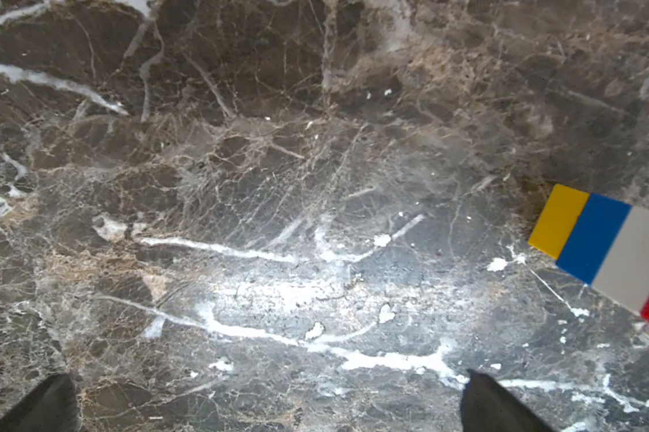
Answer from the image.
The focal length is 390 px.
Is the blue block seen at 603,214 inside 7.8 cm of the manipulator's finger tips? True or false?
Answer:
false
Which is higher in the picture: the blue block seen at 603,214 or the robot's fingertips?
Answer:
the blue block seen at 603,214
